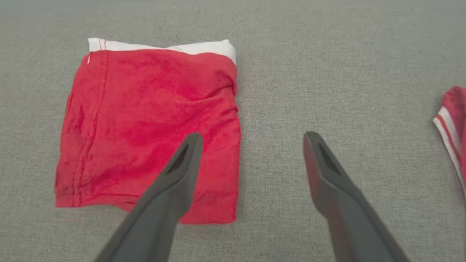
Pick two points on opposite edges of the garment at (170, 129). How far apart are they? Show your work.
True span ≈ 15.0 cm
Opposite edges: (63, 125), (240, 133)
Span in pixels = √((240 − 63)² + (133 − 125)²) = 177 px
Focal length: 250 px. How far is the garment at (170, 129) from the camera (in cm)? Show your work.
Depth = focal length × true span / span in pixels = 250 × 15.0 / 177 = 21.2 cm
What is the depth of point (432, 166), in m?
0.210
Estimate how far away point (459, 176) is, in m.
0.203
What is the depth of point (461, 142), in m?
0.200
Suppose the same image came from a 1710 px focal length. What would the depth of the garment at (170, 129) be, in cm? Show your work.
Depth = focal length × true span / span in pixels = 1710 × 15.0 / 177 = 144.9 cm
